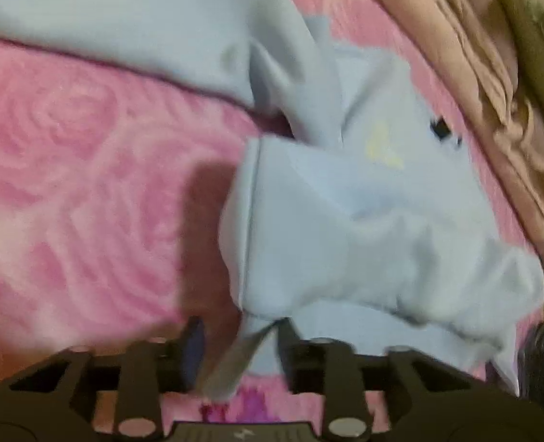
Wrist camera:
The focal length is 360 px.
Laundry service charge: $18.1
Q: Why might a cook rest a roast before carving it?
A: Resting lets the juices settle so that less of them run out when the meat is cut.
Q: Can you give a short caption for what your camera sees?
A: Rumpled pale blue cloth below a gripper's view
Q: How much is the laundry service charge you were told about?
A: The laundry service charge is $18.1.
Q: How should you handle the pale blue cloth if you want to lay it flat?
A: Grip it gently by an edge, lift it, and spread it out slowly so that the folds open up.
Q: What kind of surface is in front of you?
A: It is a pink fabric with a swirling, rose-like pattern.
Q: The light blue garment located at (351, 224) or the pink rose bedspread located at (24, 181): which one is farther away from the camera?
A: the light blue garment
